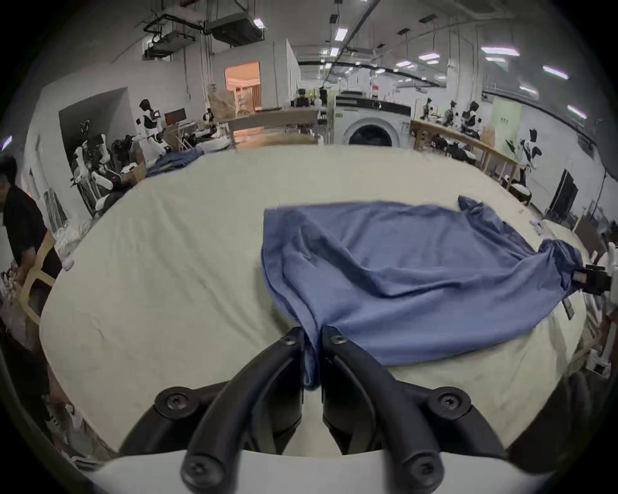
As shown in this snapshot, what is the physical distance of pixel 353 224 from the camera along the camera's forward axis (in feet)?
0.91

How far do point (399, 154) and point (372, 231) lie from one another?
0.70 m

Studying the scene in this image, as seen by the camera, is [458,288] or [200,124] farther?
[200,124]

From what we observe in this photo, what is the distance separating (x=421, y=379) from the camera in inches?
5.50

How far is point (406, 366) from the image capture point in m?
0.14

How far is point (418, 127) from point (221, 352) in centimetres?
163.1

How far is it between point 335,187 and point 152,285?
1.452 feet

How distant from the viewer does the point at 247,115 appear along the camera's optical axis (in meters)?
1.10

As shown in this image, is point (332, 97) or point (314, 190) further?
point (332, 97)

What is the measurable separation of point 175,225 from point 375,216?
414 mm

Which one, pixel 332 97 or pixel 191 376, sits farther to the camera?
pixel 332 97

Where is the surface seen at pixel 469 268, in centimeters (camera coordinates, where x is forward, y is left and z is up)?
(20.6, -24.1, -3.1)

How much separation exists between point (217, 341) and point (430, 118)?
707.3 centimetres

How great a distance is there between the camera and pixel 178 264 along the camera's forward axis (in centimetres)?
25.7

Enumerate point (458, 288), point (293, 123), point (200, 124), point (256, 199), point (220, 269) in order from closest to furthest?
1. point (458, 288)
2. point (220, 269)
3. point (256, 199)
4. point (293, 123)
5. point (200, 124)

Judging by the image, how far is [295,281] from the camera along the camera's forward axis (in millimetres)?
168

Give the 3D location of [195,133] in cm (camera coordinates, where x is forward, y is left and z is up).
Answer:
(264.3, 220.4, 220.6)

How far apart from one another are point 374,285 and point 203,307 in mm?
214

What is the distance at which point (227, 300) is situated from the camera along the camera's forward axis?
8.48 inches

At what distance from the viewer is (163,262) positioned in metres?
0.26

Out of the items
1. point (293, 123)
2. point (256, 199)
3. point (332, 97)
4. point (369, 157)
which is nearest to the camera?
point (256, 199)

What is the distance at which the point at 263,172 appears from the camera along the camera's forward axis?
522 mm

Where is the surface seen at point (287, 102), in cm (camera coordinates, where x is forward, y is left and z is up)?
(203.4, 30.5, 203.0)
